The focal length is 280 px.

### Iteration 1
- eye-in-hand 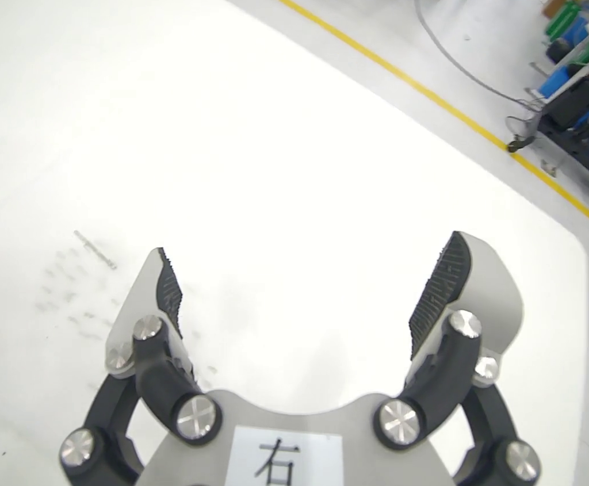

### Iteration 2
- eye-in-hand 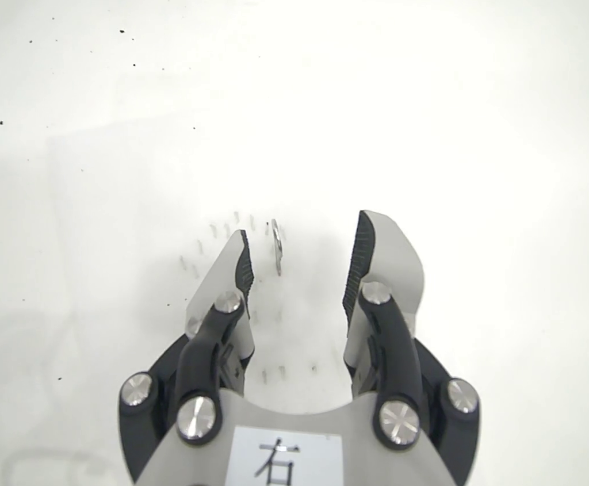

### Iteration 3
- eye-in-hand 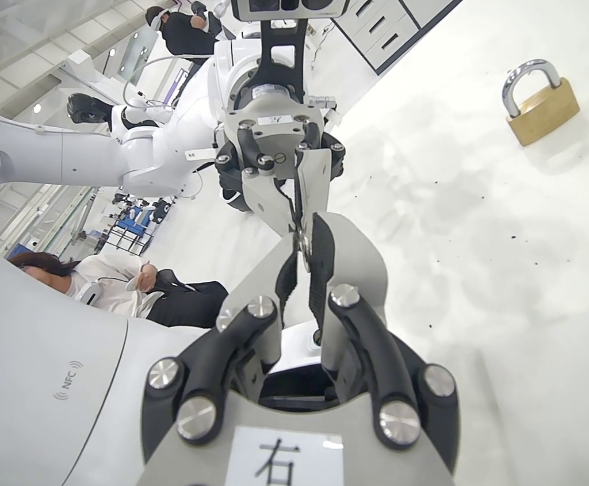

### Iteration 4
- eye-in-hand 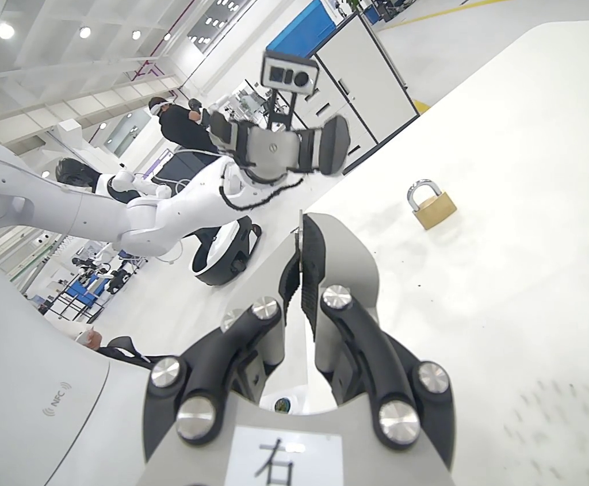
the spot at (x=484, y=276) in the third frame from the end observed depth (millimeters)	162
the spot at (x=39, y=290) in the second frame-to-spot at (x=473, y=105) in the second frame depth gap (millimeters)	32
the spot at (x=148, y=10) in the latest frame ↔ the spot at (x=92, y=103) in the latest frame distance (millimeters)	1894
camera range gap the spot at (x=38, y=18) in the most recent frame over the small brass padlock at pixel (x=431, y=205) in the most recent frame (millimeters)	2556
